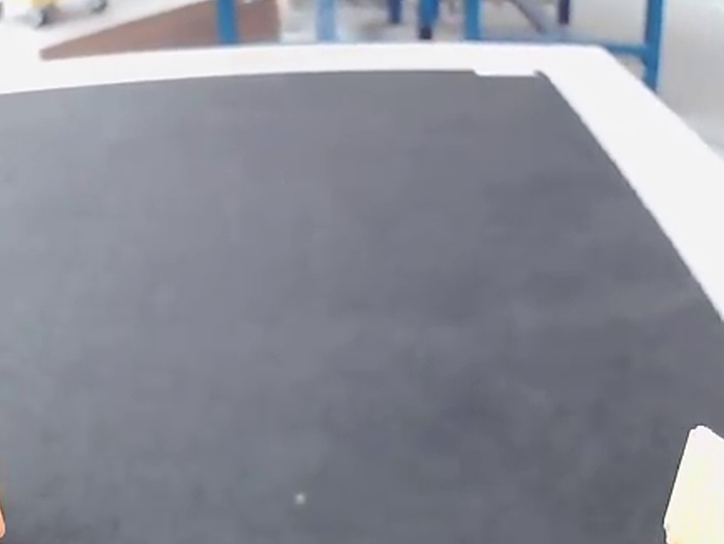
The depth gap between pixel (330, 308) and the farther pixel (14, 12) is 459.5 centimeters.
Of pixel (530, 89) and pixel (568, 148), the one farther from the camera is pixel (530, 89).
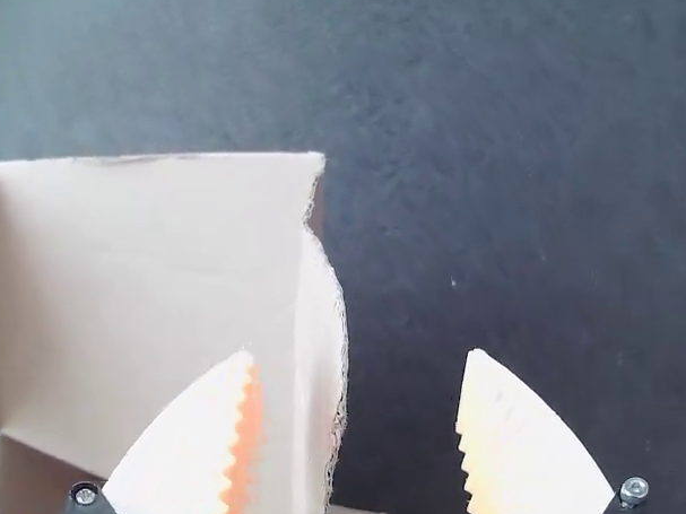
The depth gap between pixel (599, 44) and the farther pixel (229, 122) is 5.7 centimeters.
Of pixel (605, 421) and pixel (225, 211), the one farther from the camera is pixel (605, 421).
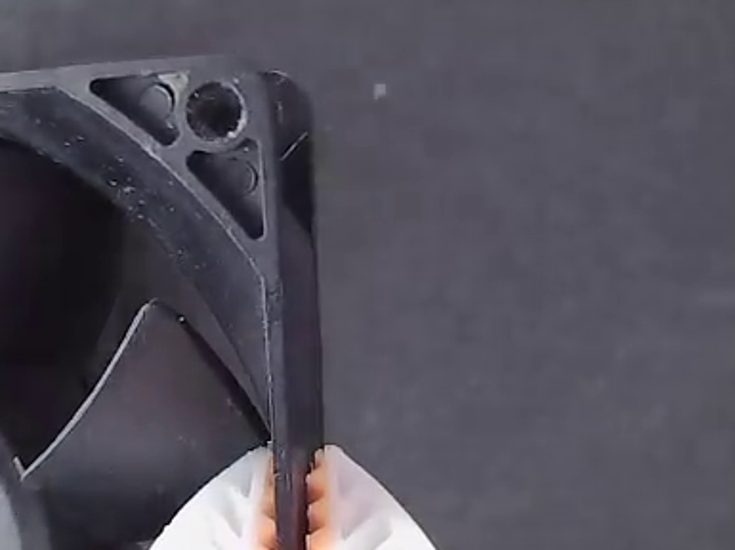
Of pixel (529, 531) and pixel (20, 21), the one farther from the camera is pixel (20, 21).
